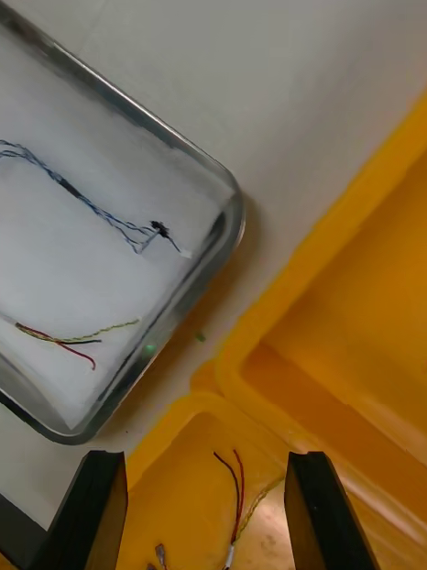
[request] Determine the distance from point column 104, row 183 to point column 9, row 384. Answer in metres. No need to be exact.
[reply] approximately 0.19 metres
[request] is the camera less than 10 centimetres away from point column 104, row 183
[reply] no
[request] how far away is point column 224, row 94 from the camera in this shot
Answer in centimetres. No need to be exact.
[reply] approximately 24 centimetres
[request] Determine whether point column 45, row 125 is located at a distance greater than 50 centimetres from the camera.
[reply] no
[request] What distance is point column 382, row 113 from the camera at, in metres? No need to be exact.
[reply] approximately 0.23 metres
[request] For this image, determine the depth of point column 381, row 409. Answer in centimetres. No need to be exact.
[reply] approximately 27 centimetres
